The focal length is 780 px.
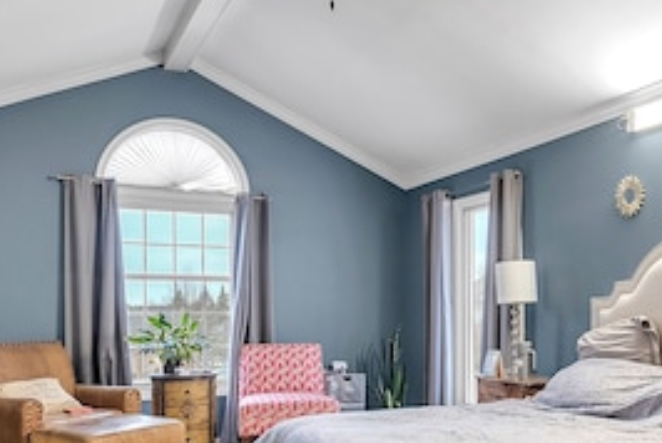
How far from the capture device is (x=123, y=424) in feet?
15.6

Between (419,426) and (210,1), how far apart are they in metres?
3.08

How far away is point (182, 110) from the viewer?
22.4ft

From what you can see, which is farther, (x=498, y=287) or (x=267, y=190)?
(x=267, y=190)

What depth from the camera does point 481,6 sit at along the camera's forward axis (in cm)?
442

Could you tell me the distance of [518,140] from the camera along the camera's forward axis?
5634mm

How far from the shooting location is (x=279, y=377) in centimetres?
646

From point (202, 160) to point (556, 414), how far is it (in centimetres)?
418

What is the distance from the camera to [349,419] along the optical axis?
3568 millimetres

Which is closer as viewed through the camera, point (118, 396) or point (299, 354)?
point (118, 396)

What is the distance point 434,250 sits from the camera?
6475mm

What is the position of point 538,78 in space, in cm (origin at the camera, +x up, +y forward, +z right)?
(86, 482, 128)

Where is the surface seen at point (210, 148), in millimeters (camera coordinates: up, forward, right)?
(576, 6912, -966)

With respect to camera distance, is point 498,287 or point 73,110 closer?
point 498,287

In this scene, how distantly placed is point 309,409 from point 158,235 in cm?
203

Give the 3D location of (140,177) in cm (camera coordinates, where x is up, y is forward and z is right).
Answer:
(32, 679, -151)

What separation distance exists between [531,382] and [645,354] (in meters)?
1.01

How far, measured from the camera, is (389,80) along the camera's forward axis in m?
5.70

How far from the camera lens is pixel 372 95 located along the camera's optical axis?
6049 mm

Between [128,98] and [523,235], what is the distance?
331 cm

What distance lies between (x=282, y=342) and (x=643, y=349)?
142 inches
